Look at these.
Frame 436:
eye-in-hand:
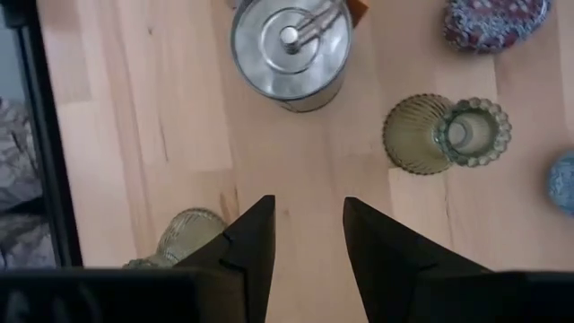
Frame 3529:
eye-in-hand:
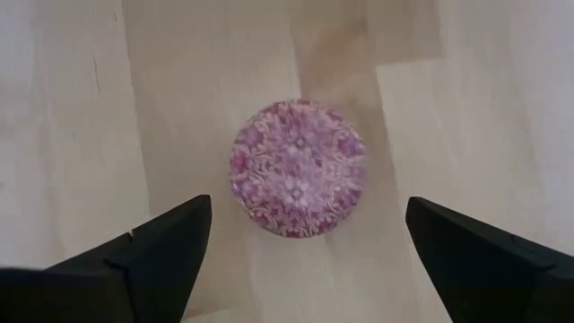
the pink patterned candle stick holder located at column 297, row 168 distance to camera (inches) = 5.2
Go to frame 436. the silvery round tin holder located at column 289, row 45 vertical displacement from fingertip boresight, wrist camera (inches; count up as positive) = +2.3
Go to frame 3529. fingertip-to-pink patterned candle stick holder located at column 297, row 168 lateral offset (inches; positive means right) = -0.2
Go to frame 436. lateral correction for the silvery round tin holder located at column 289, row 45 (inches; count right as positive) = -0.3
